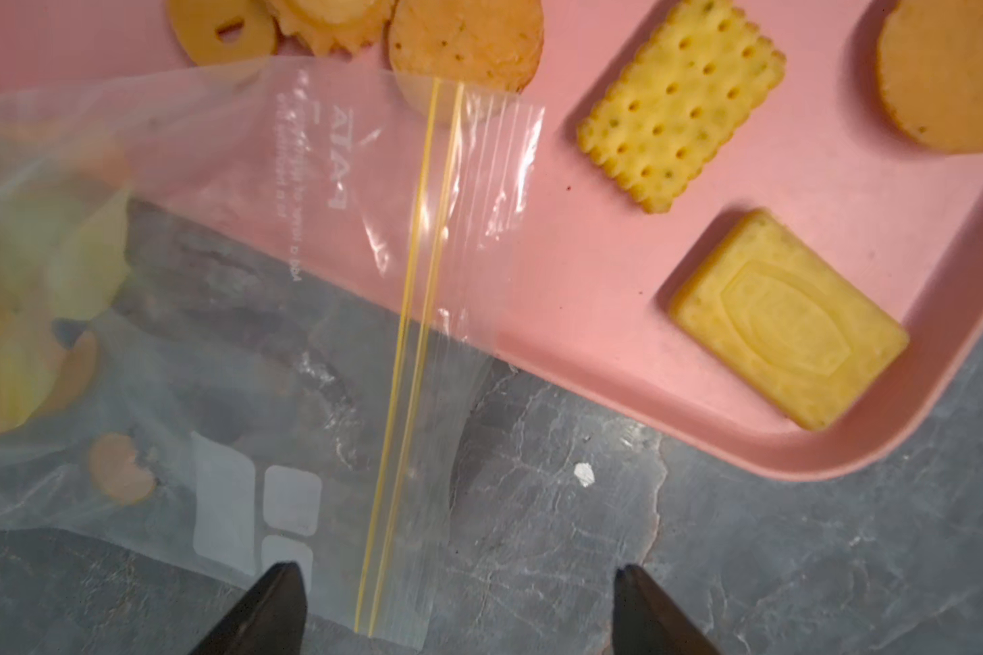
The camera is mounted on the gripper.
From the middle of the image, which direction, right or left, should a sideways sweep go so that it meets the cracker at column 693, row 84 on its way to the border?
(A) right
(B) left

(A)

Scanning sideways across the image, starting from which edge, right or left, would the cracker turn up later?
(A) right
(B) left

(B)

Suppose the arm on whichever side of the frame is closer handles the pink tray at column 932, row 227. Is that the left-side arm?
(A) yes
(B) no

(B)

